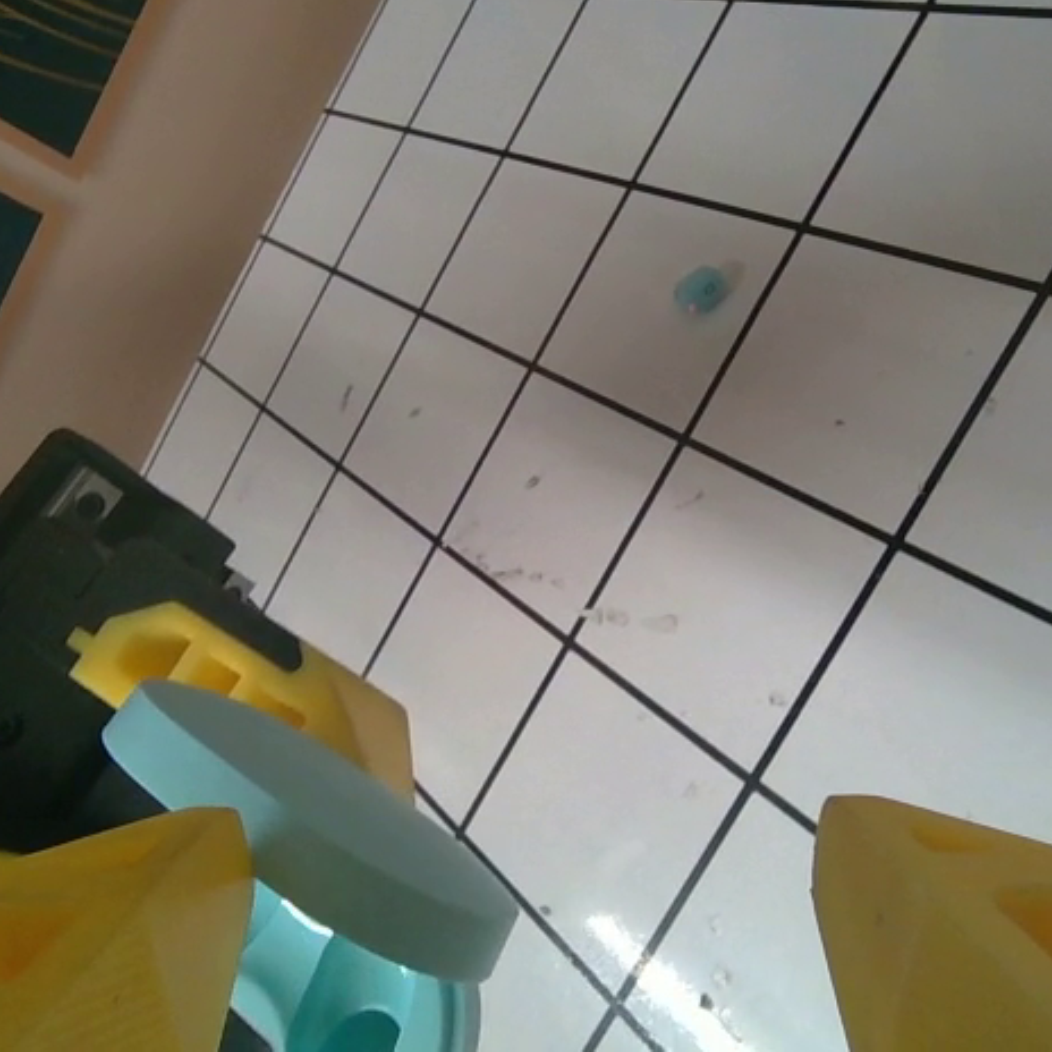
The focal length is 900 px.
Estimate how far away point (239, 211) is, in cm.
67.9
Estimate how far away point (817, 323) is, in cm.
35.5
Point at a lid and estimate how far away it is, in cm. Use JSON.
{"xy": [341, 846], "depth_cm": 9.3}
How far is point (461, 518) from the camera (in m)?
0.45
